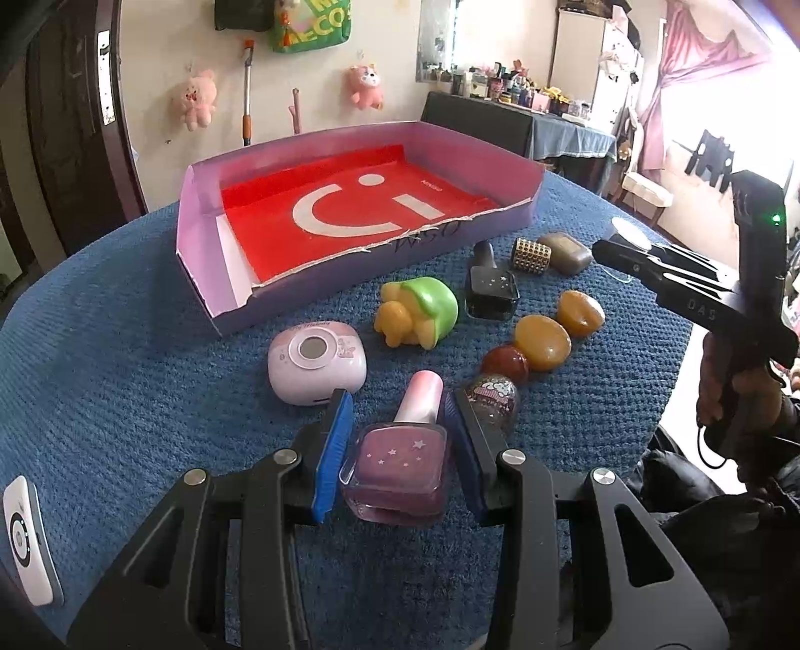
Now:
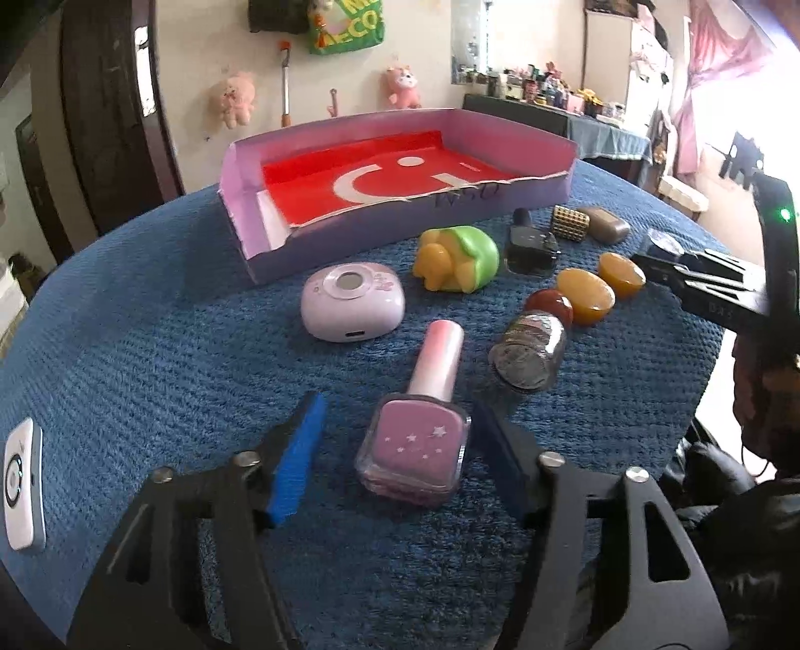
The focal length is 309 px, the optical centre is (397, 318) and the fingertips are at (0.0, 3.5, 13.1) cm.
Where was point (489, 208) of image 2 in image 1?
[450, 243]
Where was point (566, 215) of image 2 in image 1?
[528, 249]
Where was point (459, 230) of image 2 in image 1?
[418, 284]
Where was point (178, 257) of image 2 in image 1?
[141, 295]
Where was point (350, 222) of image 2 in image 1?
[311, 276]
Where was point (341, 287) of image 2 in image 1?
[305, 355]
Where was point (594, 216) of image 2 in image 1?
[556, 247]
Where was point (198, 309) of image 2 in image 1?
[167, 363]
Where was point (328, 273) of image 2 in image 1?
[292, 336]
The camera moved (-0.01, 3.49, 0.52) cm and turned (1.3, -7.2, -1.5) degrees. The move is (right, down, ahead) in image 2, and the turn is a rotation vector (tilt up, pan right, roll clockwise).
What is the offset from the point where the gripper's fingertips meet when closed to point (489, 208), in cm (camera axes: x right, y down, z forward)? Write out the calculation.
Same point in image 1: (450, 243)
Lens distortion: too large to triangulate
Depth by eye ~ 22.6 cm
Right of the camera ~ 7.3 cm
Down from the camera ~ -8.7 cm
From the fingertips = (right, down, depth) - fingertips = (7.3, -8.7, 22.6) - (0.0, 3.5, 13.1) = (7.3, -12.2, 9.5) cm
Between the fingers? no
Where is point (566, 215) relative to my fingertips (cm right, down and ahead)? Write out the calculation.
Same point in image 1: (528, 249)
Lens distortion: too large to triangulate
Depth by eye ~ 21.0 cm
Right of the camera ~ 13.5 cm
Down from the camera ~ -8.2 cm
From the fingertips = (right, down, depth) - fingertips = (13.5, -8.2, 21.0) - (0.0, 3.5, 13.1) = (13.5, -11.7, 7.9) cm
Between the fingers? no
